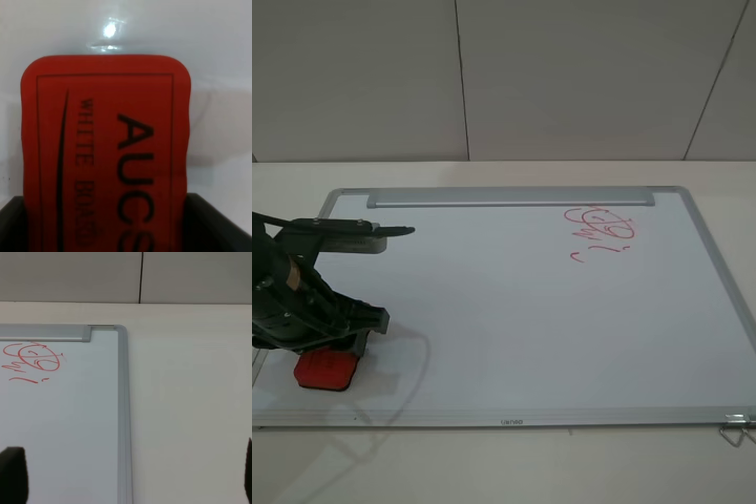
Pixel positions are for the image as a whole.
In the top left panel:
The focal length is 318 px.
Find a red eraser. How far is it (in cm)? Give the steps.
Position in the image: (104, 152)
Endpoints: (23, 153), (186, 153)
Apparent size = 186 - 23 = 163 px
True size ≈ 5.2 cm
Distance = focal length × true size / apparent size = 318 × 5.2 / 163 = 10.1 cm
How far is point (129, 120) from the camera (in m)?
0.101
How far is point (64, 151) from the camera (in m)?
0.102
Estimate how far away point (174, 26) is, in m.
0.121
